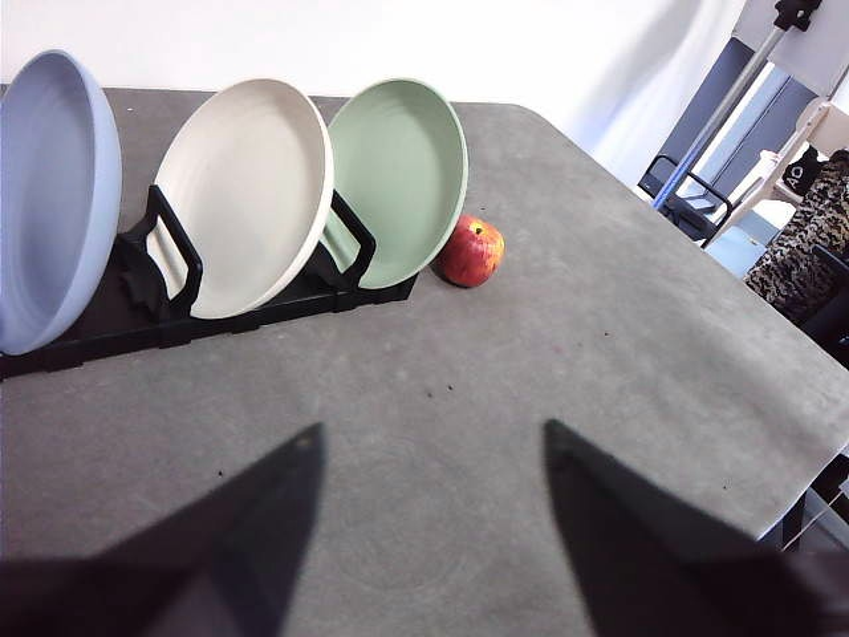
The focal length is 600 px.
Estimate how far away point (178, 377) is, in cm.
46.3
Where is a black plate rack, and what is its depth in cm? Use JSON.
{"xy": [130, 315], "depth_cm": 47.9}
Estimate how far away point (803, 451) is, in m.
0.68
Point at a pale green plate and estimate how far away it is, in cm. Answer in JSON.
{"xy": [395, 138], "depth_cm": 59.3}
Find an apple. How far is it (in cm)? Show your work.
Location: (470, 258)
Opposite edges: (455, 283), (488, 224)
Apparent size = sqrt((488 - 455)**2 + (283 - 224)**2) = 68 px
Physical size ~ 7.4 cm
Depth = focal length * physical size / apparent size = 600 * 7.4 / 68 = 65.3 cm
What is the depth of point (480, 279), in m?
0.66
